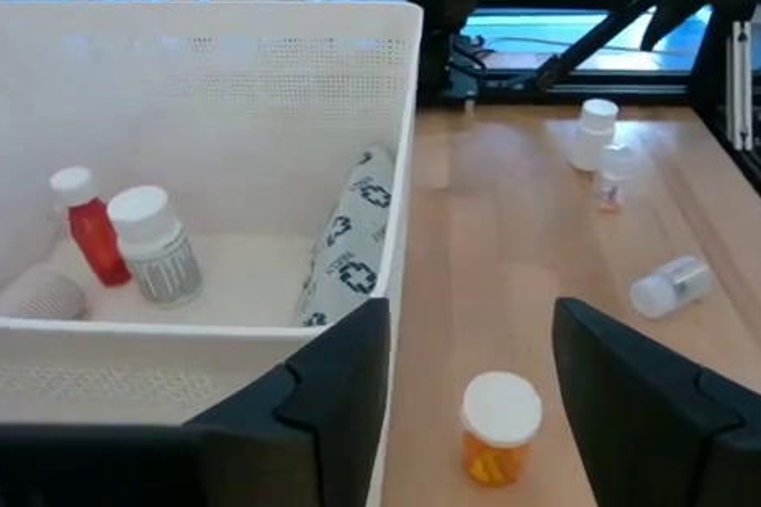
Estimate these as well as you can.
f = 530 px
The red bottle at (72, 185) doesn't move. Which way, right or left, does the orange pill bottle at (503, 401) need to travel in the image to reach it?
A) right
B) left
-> B) left
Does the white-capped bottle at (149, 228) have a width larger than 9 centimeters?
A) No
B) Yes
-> A) No
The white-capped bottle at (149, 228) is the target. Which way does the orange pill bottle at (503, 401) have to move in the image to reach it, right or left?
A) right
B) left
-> B) left
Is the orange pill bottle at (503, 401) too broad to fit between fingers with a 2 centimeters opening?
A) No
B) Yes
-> B) Yes
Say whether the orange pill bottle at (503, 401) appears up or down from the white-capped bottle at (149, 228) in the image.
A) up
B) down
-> B) down
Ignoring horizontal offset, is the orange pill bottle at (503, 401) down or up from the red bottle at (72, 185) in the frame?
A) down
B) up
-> A) down
